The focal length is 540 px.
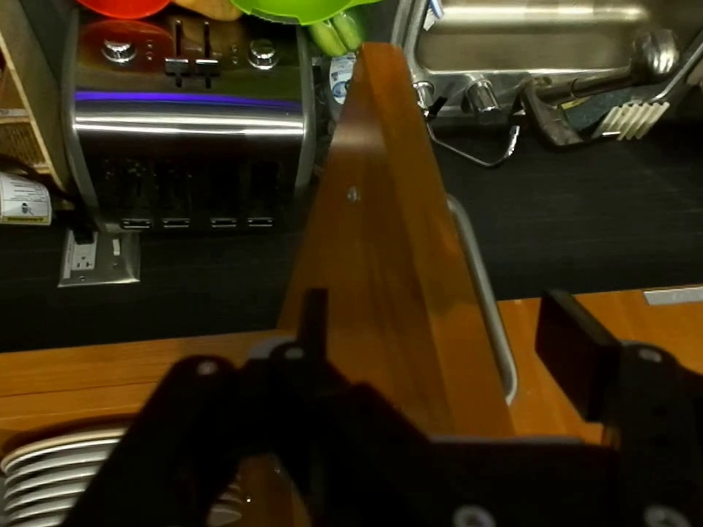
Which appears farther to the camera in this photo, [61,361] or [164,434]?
[61,361]

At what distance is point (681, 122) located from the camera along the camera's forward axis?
1094 millimetres

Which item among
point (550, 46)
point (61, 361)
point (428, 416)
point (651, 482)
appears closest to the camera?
point (651, 482)

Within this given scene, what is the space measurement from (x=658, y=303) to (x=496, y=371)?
48.1 centimetres

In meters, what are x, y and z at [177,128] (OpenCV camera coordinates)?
(-0.212, -0.165, 0.651)

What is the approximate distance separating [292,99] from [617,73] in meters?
0.458

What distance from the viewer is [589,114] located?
3.326ft

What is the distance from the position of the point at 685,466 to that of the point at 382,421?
0.046 m

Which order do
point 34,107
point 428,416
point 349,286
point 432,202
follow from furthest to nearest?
point 34,107, point 349,286, point 432,202, point 428,416

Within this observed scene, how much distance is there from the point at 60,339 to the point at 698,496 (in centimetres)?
84.6

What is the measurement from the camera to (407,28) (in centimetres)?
82.2

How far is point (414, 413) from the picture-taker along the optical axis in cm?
14.2

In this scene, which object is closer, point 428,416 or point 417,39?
point 428,416

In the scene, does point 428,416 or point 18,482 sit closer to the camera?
point 428,416

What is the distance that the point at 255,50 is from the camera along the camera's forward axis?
696 mm

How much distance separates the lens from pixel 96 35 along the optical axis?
0.663m

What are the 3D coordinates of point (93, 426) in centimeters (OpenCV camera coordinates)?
(-22.0, 13.9, 45.3)

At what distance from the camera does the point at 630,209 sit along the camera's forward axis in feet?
3.350

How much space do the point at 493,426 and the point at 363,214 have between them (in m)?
0.091

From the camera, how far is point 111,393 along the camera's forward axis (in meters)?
0.453

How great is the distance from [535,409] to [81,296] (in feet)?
2.183

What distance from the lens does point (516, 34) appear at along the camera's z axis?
3.212ft

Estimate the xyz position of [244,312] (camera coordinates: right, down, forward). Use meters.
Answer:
(-0.165, 0.075, 0.826)
